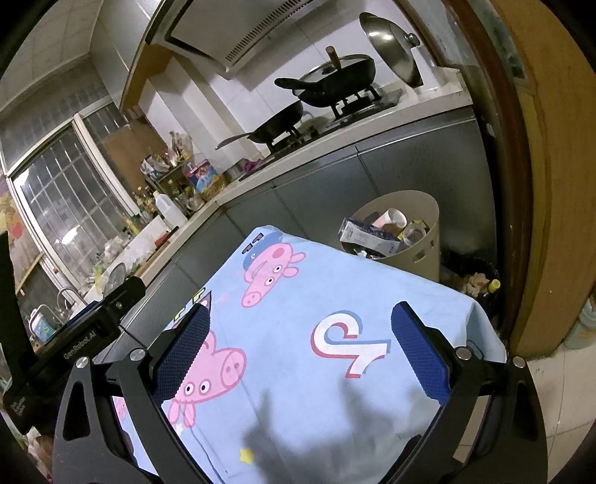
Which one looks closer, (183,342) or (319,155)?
(183,342)

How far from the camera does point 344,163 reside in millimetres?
667

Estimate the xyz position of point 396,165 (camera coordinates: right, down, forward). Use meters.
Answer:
(0.277, -0.222, 0.587)

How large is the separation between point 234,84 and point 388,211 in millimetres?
1285

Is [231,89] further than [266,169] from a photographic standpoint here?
Yes

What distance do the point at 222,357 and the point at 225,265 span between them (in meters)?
0.33

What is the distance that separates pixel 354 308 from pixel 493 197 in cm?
56.4

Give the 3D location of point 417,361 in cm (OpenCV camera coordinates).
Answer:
(5.1, 5.1, 7.9)

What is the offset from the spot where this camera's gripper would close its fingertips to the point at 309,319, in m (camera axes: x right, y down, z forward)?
(0.013, 0.078, 0.198)

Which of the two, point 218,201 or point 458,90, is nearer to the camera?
point 458,90

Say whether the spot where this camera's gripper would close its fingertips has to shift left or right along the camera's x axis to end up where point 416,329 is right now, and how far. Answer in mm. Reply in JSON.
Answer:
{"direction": "right", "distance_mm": 49}

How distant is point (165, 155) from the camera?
127.2 centimetres

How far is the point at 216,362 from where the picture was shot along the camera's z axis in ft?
1.17

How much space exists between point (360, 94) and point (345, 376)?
909 millimetres

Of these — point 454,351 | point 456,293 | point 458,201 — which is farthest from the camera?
point 458,201

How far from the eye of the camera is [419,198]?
443mm

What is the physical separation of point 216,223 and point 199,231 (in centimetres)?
10.6

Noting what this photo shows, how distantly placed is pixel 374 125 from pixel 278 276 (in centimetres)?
45.5

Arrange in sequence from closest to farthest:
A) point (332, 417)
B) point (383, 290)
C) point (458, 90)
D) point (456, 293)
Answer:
1. point (332, 417)
2. point (456, 293)
3. point (383, 290)
4. point (458, 90)

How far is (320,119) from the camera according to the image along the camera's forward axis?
110.4cm

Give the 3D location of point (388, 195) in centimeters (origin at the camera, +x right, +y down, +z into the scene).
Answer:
(21.0, -11.3, 50.3)

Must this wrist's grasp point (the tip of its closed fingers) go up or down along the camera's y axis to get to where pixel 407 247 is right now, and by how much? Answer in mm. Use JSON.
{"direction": "up", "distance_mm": 29}

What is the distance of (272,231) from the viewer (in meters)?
0.62

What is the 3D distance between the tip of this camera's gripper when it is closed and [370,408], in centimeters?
16.5

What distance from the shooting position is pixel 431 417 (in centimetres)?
14.1

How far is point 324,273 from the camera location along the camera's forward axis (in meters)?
0.39

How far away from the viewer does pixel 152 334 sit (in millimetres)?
772
